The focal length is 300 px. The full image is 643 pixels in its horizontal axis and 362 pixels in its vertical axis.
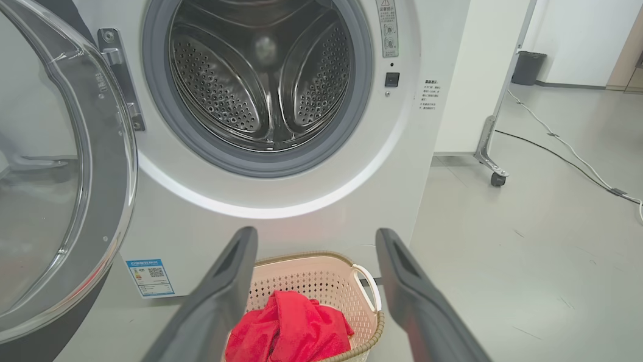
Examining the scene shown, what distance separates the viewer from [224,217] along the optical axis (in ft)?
1.658

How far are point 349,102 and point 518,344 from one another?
55.3 centimetres

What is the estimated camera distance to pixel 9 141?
0.733 feet

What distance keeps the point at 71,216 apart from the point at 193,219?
0.700 feet

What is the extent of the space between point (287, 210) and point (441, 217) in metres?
0.584

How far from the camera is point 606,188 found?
1.136m

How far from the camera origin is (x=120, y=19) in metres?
0.360

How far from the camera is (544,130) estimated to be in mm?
1717

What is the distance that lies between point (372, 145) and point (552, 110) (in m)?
2.259

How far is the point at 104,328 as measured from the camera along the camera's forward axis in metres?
0.548

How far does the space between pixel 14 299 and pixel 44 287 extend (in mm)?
27

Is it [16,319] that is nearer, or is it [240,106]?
[16,319]

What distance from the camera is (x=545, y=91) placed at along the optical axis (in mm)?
2591

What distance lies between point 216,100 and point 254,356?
1.928ft

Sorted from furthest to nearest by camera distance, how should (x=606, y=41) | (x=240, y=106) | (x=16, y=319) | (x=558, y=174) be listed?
(x=606, y=41) > (x=558, y=174) > (x=240, y=106) > (x=16, y=319)

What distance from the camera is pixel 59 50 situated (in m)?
0.243

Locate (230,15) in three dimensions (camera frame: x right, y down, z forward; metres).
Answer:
(-0.202, -0.367, 0.667)

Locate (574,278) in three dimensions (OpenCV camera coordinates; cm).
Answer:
(62.5, 24.0, 71.9)

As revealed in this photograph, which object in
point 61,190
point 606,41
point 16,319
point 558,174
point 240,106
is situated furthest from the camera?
point 606,41

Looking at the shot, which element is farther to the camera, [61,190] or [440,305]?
[61,190]

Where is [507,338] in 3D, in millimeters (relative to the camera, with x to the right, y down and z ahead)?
(361, 306, 568)

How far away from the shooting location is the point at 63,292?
230 mm

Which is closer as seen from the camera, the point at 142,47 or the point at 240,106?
the point at 142,47
